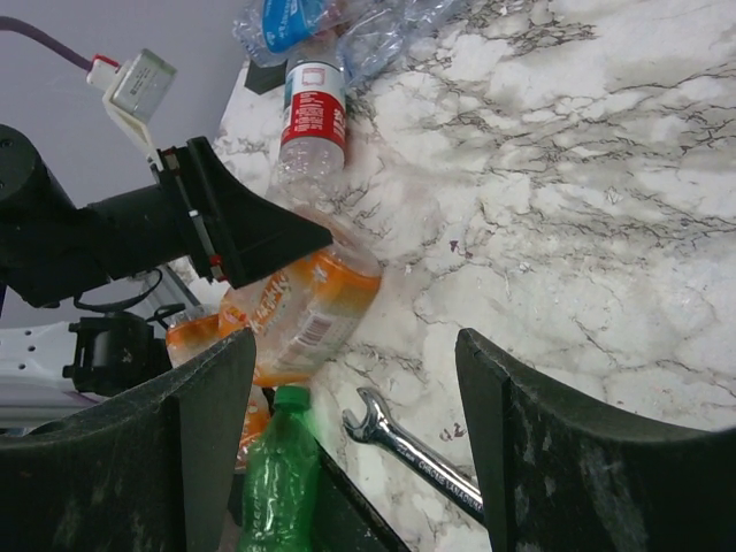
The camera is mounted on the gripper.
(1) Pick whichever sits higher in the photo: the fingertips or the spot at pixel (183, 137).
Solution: the spot at pixel (183, 137)
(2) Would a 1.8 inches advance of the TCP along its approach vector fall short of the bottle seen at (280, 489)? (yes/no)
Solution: no
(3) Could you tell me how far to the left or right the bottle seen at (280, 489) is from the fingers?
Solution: left by 3 inches
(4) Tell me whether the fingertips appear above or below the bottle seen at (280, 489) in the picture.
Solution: above
